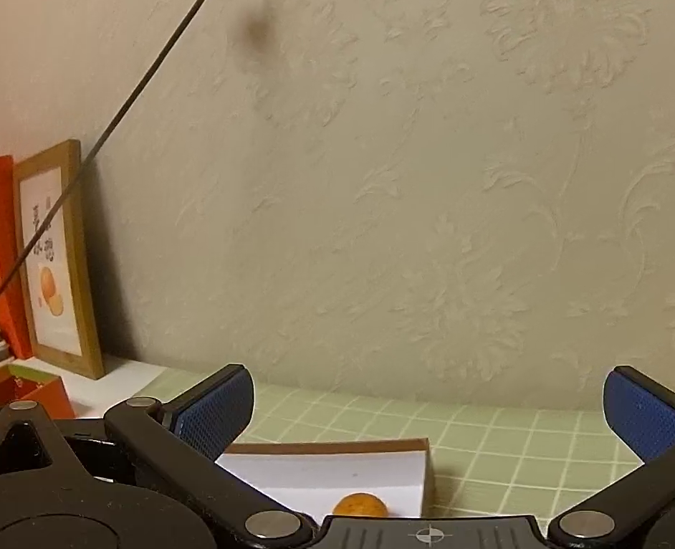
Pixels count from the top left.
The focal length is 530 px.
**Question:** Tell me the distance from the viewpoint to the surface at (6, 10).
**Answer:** Approximately 82.2 cm

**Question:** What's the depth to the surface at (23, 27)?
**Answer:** Approximately 79.1 cm

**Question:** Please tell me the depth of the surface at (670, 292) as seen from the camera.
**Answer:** Approximately 38.5 cm

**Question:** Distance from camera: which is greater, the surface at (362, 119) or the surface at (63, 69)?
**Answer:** The surface at (63, 69)

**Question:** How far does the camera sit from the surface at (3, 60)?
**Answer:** Approximately 86.0 cm

